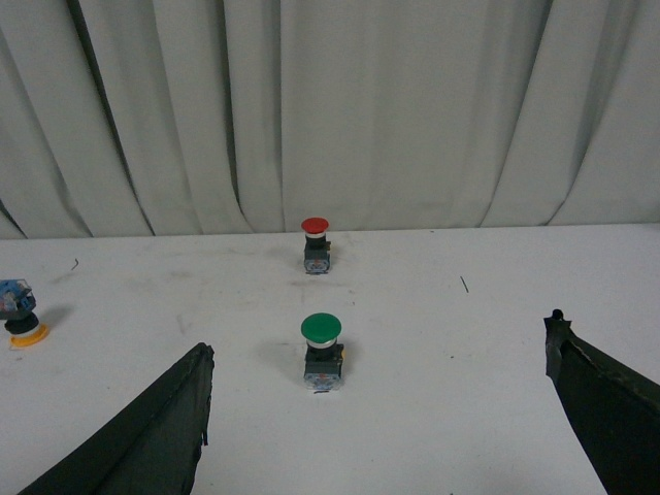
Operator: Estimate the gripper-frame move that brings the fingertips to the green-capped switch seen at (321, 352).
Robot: Left by 1.7 cm; down by 20.2 cm; forward by 20.9 cm.
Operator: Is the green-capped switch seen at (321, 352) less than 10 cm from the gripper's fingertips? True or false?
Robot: False.
